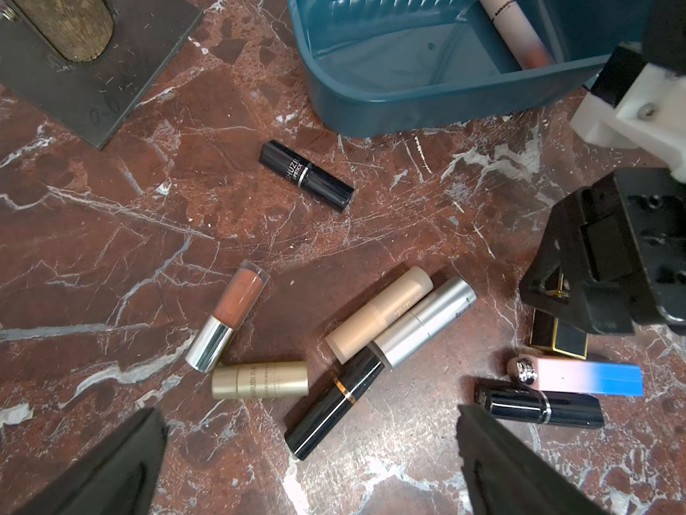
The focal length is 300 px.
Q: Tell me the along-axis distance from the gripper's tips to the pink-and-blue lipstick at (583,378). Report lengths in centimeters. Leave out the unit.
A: 8.0
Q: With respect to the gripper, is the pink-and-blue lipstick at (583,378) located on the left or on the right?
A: right
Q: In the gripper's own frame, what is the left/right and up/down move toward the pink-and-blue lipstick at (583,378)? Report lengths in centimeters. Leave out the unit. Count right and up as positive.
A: [18.3, -7.3]
